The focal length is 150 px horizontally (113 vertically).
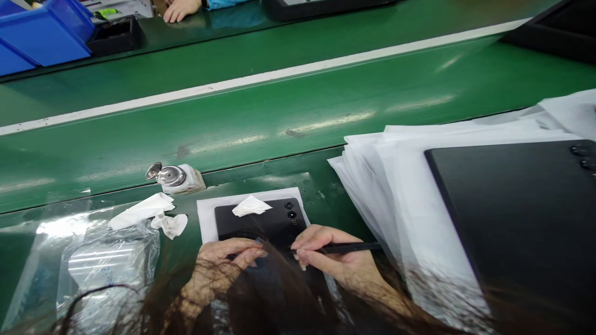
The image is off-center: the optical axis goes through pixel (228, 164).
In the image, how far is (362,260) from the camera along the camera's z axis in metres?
0.175

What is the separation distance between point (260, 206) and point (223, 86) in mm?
426

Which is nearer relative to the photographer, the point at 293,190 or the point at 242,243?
the point at 242,243

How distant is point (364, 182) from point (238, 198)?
21.4 cm

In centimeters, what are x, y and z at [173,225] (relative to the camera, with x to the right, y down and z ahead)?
(-10.3, 15.0, 27.4)

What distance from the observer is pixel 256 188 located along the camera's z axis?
29.6 cm

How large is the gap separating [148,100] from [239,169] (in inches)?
14.82

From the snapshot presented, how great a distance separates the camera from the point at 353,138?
25.9 cm

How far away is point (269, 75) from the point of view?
415 millimetres

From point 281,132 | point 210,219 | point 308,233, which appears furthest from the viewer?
point 281,132

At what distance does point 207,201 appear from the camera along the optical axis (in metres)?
0.286

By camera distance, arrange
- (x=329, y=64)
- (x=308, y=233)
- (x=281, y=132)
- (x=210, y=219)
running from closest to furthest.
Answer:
(x=308, y=233) → (x=210, y=219) → (x=281, y=132) → (x=329, y=64)

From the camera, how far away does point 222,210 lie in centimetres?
27.6

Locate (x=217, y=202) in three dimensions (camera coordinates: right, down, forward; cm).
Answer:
(-2.2, 9.7, 28.2)

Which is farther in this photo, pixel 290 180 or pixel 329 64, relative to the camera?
pixel 329 64

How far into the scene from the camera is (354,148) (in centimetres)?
25.3

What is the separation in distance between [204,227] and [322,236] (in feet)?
0.618

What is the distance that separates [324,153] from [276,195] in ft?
0.506

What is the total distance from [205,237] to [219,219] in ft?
0.162

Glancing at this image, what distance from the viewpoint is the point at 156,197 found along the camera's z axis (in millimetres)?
302

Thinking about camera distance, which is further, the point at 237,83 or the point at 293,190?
the point at 237,83

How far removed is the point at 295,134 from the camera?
1.112 ft

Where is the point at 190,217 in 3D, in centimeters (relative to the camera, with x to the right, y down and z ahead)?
(-7.6, 13.9, 29.2)
